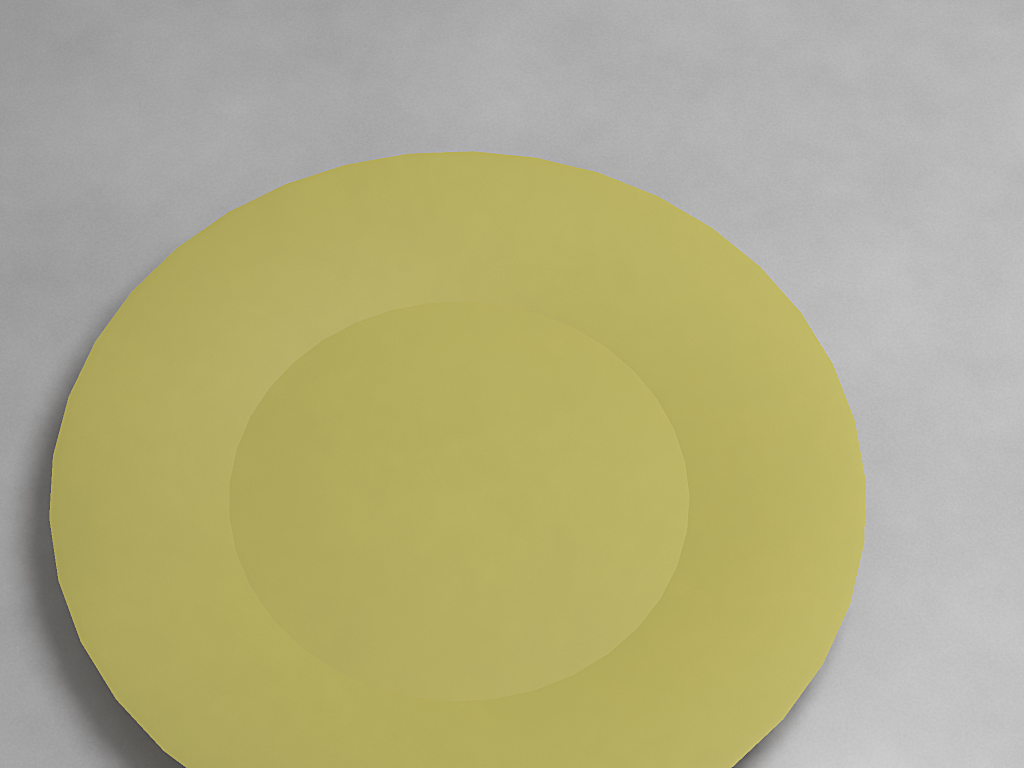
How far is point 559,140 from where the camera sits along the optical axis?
0.725 metres

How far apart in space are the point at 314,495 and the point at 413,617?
0.167ft

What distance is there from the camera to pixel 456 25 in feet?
2.469

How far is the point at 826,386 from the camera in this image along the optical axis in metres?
0.654

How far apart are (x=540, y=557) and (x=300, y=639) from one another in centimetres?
7.5

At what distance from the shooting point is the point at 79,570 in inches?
24.18

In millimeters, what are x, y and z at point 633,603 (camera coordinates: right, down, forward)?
(36, 64, 626)

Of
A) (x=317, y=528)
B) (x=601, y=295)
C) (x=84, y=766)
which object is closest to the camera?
(x=84, y=766)

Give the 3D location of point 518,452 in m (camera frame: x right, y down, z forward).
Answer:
(0.002, 0.021, 0.653)

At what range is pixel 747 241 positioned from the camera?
70.4cm

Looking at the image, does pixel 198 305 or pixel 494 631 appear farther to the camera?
pixel 198 305

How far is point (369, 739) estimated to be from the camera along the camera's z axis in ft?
1.950

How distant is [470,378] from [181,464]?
94 millimetres

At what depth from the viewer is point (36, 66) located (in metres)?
0.738

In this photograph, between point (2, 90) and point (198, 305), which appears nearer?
point (198, 305)

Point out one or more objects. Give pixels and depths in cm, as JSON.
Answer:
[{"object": "plate", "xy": [457, 480], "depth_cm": 64.7}]

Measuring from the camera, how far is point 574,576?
630mm

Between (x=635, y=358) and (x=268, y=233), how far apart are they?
0.124m
